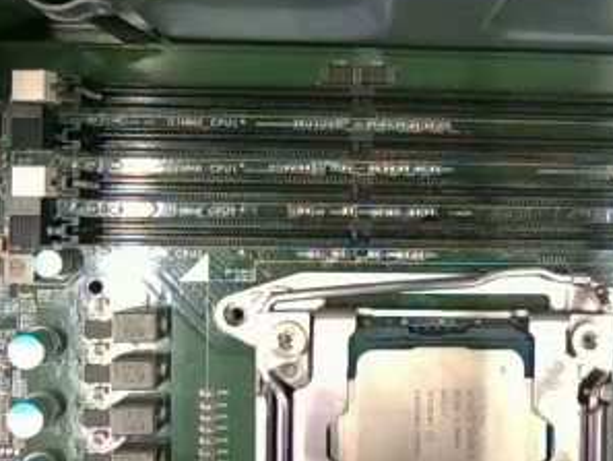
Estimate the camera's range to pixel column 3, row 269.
19.6 cm.
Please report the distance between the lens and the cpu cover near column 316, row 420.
18.7 cm.
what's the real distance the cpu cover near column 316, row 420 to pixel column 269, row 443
1.2 cm.
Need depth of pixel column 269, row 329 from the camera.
18.9 cm.
